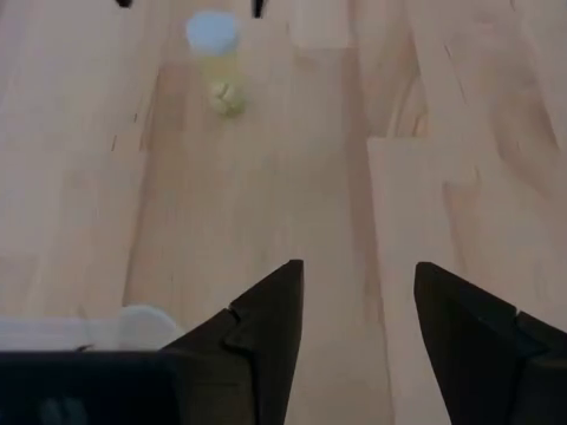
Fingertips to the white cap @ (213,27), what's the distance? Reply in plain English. The gap between the jaw tips and the white cap @ (213,27) is about 16.4 cm.
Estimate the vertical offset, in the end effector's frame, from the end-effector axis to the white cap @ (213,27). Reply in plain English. For the arm to point straight at the white cap @ (213,27), its up/down shift in the tool frame is 8.1 cm up.
